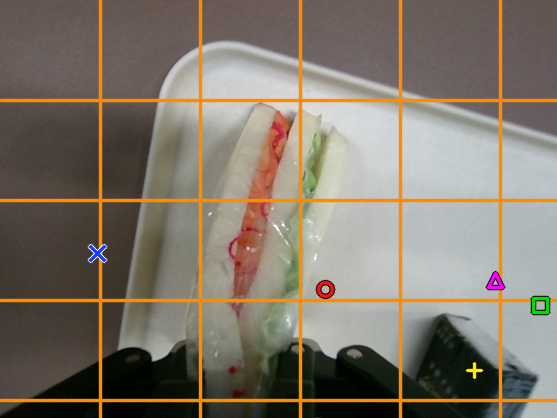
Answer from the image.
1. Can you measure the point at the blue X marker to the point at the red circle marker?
5.3 inches
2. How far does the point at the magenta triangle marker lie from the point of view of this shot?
8.5 inches
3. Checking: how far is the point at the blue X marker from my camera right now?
7.6 inches
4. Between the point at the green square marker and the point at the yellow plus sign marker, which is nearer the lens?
the point at the yellow plus sign marker
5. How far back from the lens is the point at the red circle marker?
8.1 inches
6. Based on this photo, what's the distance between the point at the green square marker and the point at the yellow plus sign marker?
3.3 inches
